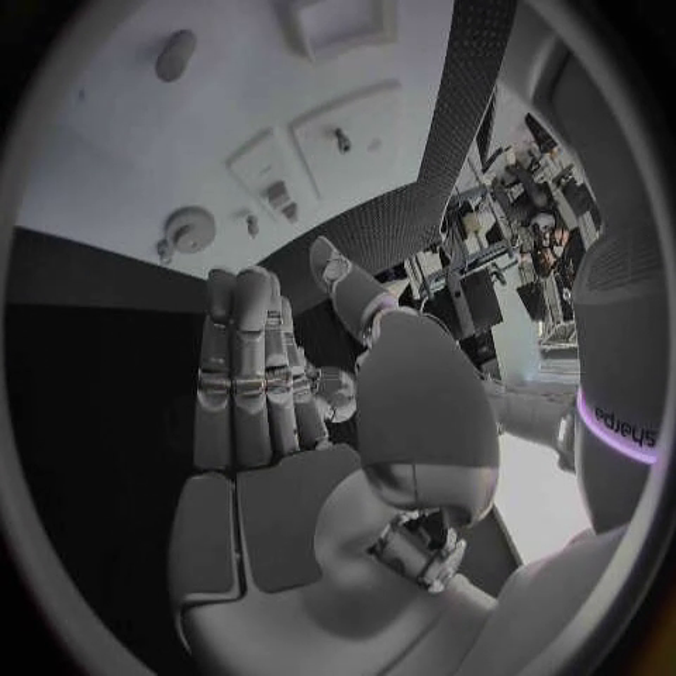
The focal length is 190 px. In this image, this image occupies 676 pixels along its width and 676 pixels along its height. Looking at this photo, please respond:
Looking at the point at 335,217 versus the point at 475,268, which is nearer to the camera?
the point at 335,217

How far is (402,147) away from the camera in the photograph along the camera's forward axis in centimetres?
18.3

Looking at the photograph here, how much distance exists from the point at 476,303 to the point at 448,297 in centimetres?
19.0

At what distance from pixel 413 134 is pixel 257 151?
0.182 m

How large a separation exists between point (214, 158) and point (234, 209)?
66 millimetres

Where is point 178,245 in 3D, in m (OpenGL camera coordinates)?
(-0.175, 0.083, -0.161)

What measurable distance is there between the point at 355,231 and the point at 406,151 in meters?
0.175

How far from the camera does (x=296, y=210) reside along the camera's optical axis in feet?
0.695

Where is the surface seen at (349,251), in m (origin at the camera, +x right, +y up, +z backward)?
(0.040, 0.162, -0.427)

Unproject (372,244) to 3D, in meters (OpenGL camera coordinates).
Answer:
(0.097, 0.183, -0.437)

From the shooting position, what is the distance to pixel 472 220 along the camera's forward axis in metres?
0.979

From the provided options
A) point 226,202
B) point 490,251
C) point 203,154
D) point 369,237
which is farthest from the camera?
point 490,251

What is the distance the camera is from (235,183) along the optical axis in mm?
157

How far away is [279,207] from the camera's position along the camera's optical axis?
0.212 m

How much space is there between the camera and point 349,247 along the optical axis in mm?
411

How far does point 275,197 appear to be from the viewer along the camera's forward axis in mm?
174

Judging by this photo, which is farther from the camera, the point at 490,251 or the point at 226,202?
the point at 490,251

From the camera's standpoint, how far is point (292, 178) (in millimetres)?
182

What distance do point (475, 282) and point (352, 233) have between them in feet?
3.629

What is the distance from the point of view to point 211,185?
5.64 inches

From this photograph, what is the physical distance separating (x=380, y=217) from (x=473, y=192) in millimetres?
1104

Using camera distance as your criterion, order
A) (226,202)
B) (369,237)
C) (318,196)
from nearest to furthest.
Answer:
(226,202), (318,196), (369,237)

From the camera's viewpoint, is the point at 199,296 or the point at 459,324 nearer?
the point at 199,296
